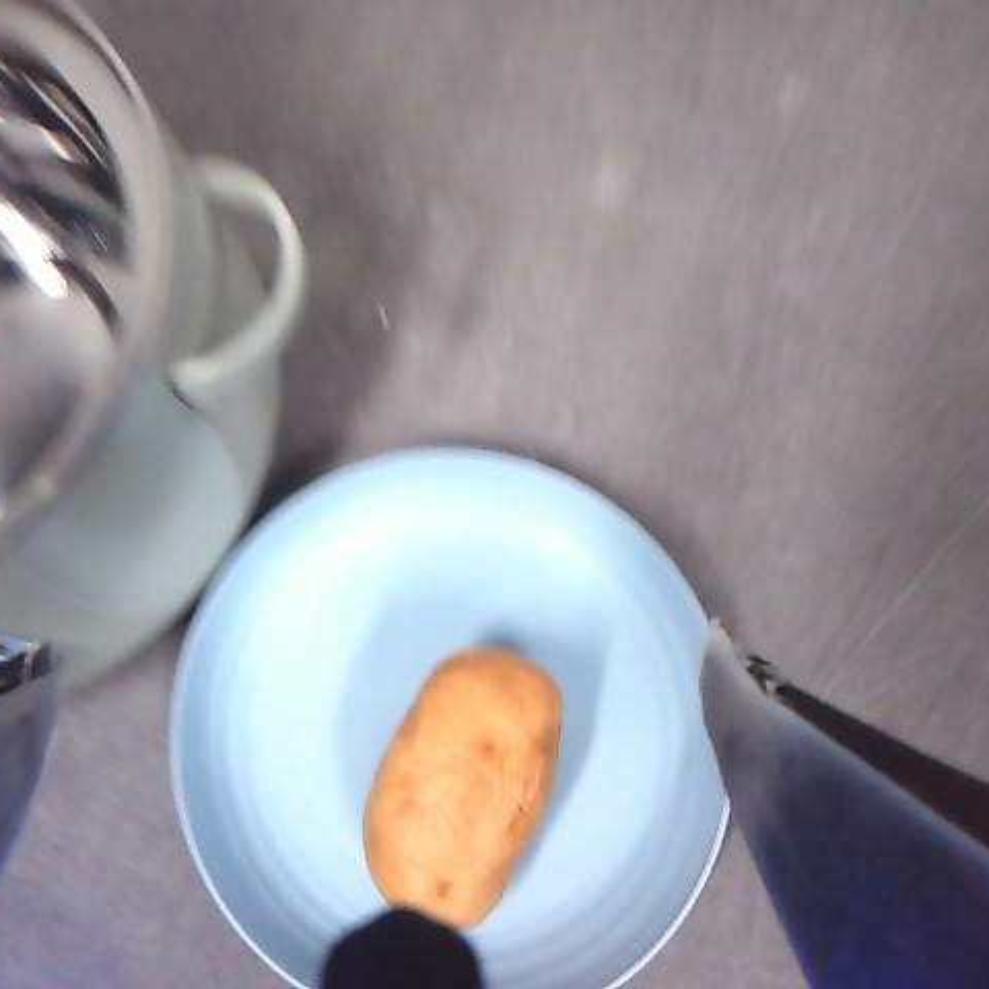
### Which of these is closer to the viewer: the plate at x=332, y=621 or the potato at x=464, y=783?
potato

### Could you tell me the width of the potato at x=464, y=783 in cm? Leave out the unit.
5.4

